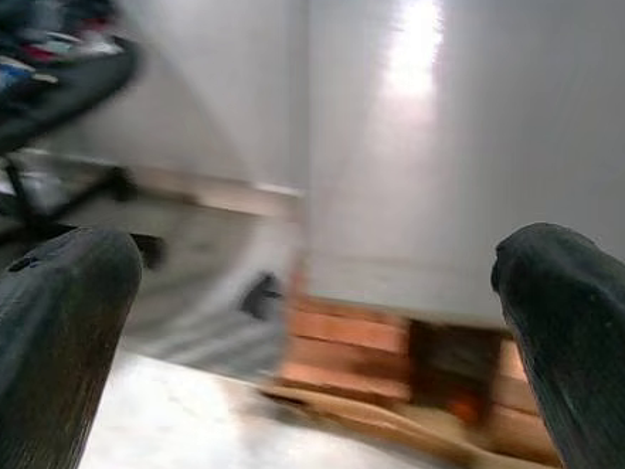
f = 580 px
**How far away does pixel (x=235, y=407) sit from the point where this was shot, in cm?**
99.3cm

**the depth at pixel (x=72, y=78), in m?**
0.962m

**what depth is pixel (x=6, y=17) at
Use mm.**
927mm

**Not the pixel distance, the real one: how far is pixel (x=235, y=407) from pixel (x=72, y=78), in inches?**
25.0in

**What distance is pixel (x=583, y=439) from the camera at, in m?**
0.080m

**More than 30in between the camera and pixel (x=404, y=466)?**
Yep

